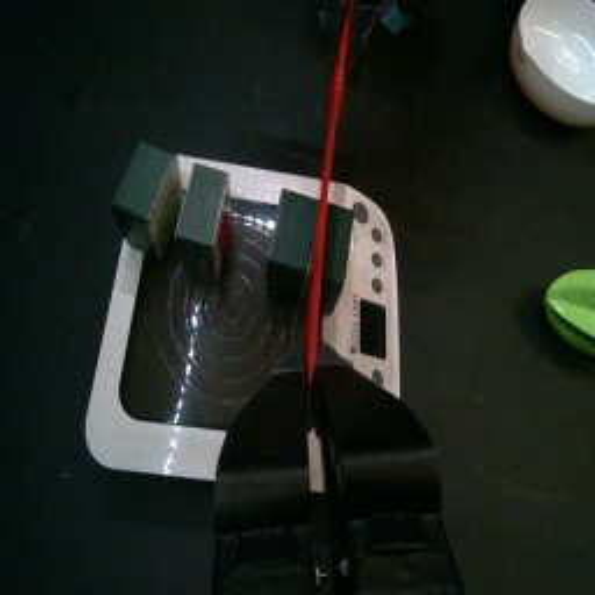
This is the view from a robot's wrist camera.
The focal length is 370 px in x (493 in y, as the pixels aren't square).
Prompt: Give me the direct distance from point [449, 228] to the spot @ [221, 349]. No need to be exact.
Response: 19 centimetres.

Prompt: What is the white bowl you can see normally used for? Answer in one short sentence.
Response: A bowl is normally used for holding food or liquids.

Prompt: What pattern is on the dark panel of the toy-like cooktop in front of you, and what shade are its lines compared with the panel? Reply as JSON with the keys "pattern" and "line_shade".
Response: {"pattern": "spiral", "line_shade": "lighter"}

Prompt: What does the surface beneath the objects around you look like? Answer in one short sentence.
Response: It is a plain, very dark surface.

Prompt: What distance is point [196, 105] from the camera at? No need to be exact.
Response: 29 centimetres.

